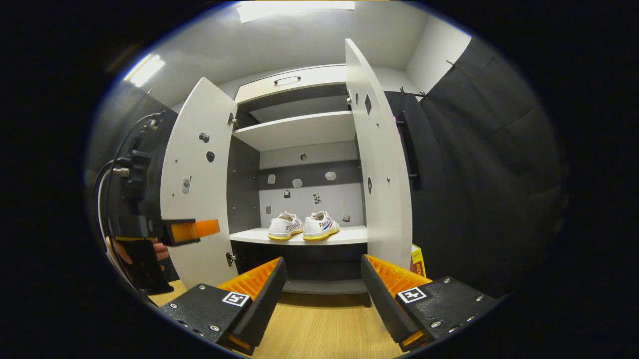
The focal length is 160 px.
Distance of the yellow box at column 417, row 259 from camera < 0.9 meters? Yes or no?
Yes.
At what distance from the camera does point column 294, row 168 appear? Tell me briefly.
0.777 meters or so.
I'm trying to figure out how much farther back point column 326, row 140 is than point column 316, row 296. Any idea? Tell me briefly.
By about 0.257 meters.
